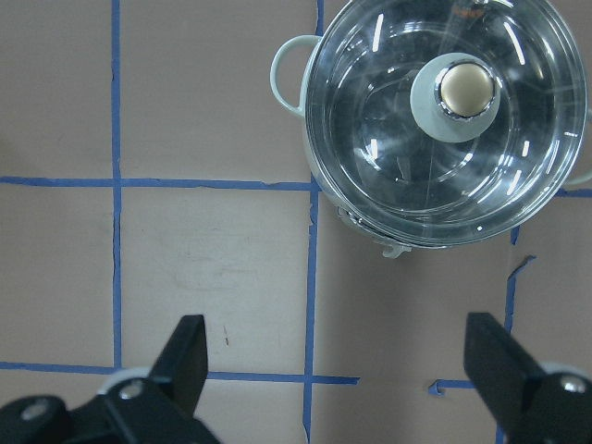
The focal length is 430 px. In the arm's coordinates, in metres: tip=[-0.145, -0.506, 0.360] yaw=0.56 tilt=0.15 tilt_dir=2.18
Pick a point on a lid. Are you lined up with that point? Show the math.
Lid: at (447, 104)
Where the gripper would land: (322, 235)
Gap right in the image ≈ 0.088 m
Gap up in the image ≈ 0.112 m
Image right, in the arm's axes = (cos(yaw), sin(yaw)) = (cos(0.56), sin(0.56)) = (0.847, 0.531)
Image up, in the arm's axes = (-sin(yaw), cos(yaw)) = (-0.531, 0.847)
Move = gap right × image right + gap up × image up = 0.088 × (0.847, 0.531) + 0.112 × (-0.531, 0.847) = (0.015, 0.142) m
Target = tip + move = (-0.145, -0.506) + (0.015, 0.142) = (-0.130, -0.364) m
Length of the move = √(0.015² + 0.142²) = 0.143 m
Lined up (within 0.02 m)? 0.143 ≥ 0.02, so no
